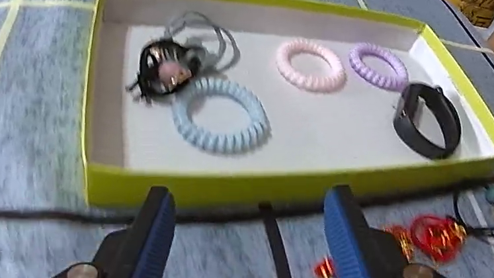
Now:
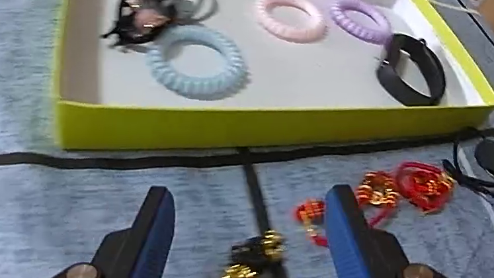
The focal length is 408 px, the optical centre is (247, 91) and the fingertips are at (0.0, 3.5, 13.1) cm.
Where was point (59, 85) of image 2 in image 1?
[85, 141]
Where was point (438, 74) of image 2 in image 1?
[454, 123]
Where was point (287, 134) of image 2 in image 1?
[307, 190]
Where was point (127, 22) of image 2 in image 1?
[151, 74]
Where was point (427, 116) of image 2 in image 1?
[442, 171]
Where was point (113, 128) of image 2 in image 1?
[141, 190]
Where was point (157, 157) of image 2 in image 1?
[182, 215]
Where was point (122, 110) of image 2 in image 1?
[149, 171]
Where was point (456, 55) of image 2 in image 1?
[471, 102]
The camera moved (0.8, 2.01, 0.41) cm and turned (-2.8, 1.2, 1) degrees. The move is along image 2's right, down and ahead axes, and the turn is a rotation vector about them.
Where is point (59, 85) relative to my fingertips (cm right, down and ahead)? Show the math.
Same point in image 1: (85, 141)
Lens distortion: too large to triangulate
Estimated depth ≈ 16.0 cm
Right of the camera ≈ -8.0 cm
Down from the camera ≈ -0.3 cm
From the fingertips = (right, down, depth) - fingertips = (-8.0, -0.3, 16.0) - (0.0, 3.5, 13.1) = (-8.0, -3.8, 2.9) cm
Would closing now pinch that exact spot? no
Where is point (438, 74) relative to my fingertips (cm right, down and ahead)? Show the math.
Same point in image 1: (454, 123)
Lens distortion: too large to triangulate
Estimated depth ≈ 27.8 cm
Right of the camera ≈ 14.1 cm
Down from the camera ≈ -1.3 cm
From the fingertips = (right, down, depth) - fingertips = (14.1, -1.3, 27.8) - (0.0, 3.5, 13.1) = (14.1, -4.8, 14.7) cm
Would closing now pinch that exact spot? no
